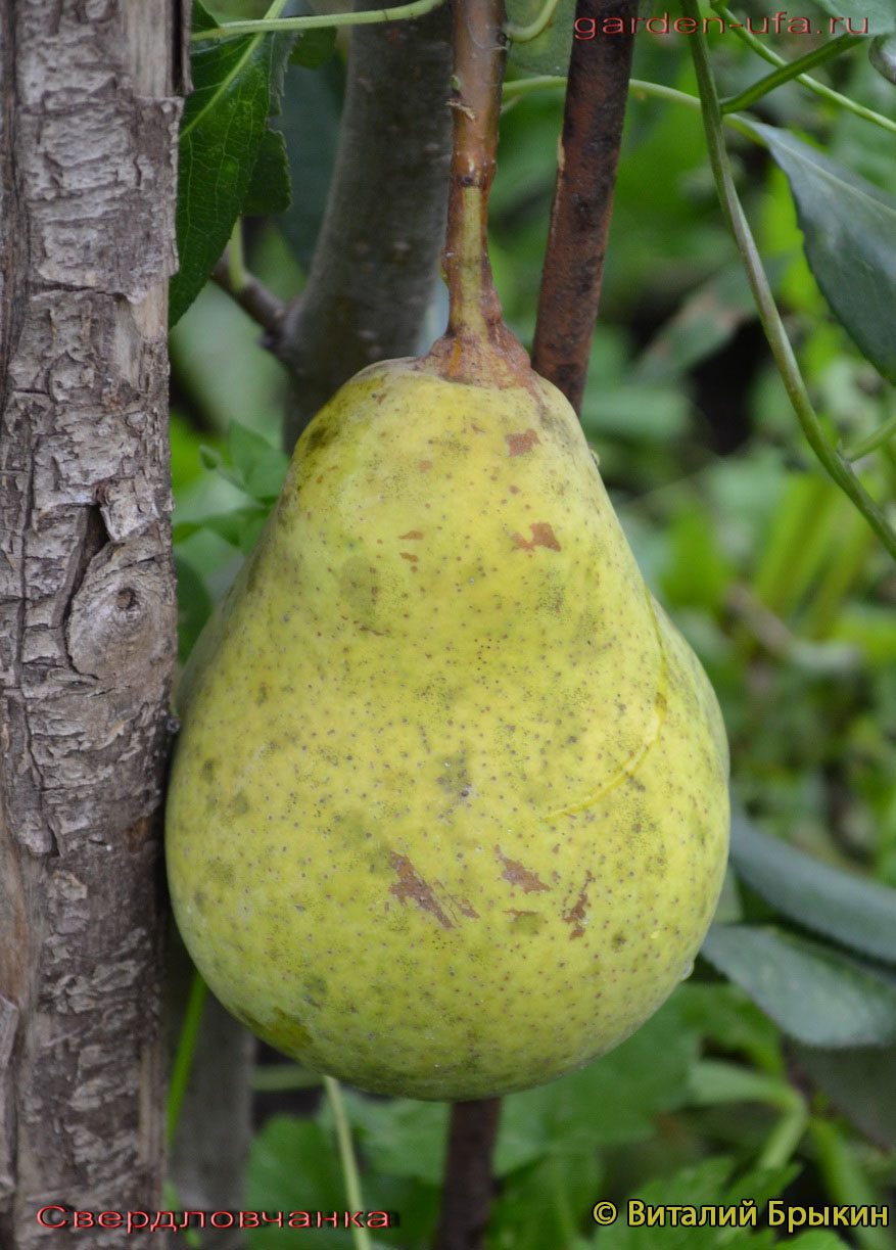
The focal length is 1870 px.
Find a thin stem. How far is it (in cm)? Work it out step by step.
Position in the image: (633, 89)
Opposite edges: (504, 84), (746, 119)
Span in the image = sqrt((746 - 504)^2 + (119 - 84)^2) = 245 px
True span ≈ 3.6 cm
Distance from the camera = focal length * true span / span in the image = 1870 * 3.6 / 245 = 27.5 cm
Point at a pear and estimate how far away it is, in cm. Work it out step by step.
Position in the image: (442, 755)
Opposite edges: (442, 342), (449, 1093)
Span in the image = sqrt((449 - 442)^2 + (1093 - 342)^2) = 751 px
True span ≈ 9.5 cm
Distance from the camera = focal length * true span / span in the image = 1870 * 9.5 / 751 = 23.7 cm
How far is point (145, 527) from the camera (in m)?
0.24
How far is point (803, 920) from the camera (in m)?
0.31
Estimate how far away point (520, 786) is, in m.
0.23
